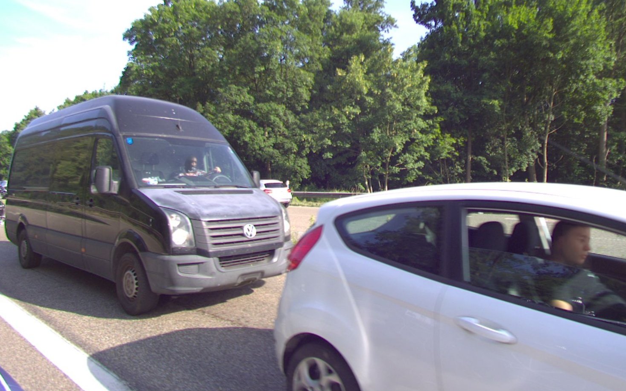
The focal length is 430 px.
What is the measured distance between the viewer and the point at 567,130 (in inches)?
1573

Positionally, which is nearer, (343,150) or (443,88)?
(343,150)

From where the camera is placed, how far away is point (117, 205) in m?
5.09

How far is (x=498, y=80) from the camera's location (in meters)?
30.7

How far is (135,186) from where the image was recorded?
506 cm

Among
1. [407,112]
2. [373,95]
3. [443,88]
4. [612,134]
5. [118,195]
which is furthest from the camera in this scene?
[612,134]

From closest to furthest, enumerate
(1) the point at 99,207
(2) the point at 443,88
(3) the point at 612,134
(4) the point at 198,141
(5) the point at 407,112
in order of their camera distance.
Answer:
(1) the point at 99,207, (4) the point at 198,141, (5) the point at 407,112, (2) the point at 443,88, (3) the point at 612,134

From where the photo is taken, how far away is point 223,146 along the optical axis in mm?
6489

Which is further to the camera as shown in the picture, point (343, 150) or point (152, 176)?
point (343, 150)

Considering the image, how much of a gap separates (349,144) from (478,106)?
11105 millimetres

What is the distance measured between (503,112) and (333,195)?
3302 cm

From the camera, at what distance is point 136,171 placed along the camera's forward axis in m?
5.23

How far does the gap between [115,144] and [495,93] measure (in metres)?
30.3

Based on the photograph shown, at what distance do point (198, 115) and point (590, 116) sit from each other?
40.6 m

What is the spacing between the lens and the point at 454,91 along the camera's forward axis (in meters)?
30.7

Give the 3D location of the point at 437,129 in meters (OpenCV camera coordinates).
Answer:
(9.12, -4.71, 30.39)

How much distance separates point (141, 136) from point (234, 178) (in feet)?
4.27

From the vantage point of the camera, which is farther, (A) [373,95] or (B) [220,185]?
(A) [373,95]

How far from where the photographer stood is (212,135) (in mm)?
6363

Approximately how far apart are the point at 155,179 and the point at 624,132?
44613 mm

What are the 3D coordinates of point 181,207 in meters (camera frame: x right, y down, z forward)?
(-1.39, 0.11, 4.64)

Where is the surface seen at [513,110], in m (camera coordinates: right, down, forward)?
(15.87, -6.51, 32.53)

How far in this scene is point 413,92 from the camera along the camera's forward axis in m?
26.4
